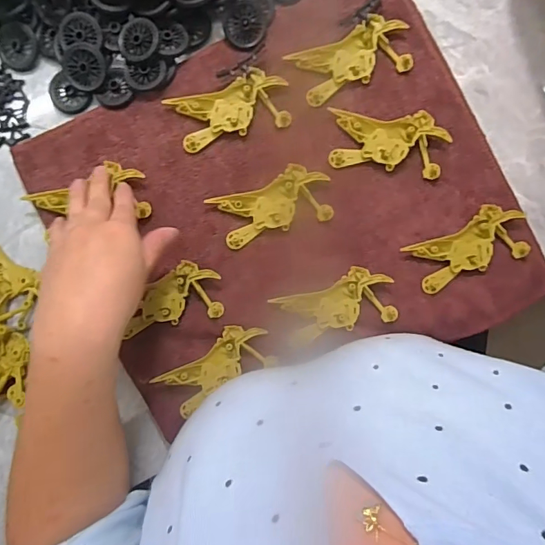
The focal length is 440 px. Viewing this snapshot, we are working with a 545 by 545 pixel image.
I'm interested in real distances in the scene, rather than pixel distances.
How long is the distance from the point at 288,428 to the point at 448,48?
1.229 feet

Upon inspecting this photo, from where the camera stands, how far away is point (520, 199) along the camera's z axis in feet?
1.40

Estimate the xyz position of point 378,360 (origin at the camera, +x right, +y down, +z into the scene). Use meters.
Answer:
(0.078, 0.066, 0.326)

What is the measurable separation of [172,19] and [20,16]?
0.463 feet

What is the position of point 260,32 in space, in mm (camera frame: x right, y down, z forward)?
(-12, -211, 416)

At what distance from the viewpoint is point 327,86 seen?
414 mm

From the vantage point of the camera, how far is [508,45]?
0.44 meters

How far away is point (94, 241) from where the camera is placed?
0.976 feet

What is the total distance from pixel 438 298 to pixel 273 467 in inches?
9.03

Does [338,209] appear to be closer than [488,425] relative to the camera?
No

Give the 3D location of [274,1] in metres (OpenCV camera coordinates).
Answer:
(0.001, -0.241, 0.424)

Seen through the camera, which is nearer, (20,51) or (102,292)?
(102,292)

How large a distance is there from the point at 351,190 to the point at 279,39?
14.9 cm

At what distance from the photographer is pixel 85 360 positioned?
0.859ft

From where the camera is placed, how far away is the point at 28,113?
409 millimetres

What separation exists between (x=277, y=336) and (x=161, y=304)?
0.11m

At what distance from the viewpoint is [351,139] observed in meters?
0.41

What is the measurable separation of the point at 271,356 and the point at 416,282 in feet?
0.48

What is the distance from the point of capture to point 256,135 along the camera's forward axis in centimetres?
41.2

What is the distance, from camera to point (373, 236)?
1.335 ft

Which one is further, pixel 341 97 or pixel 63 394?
pixel 341 97
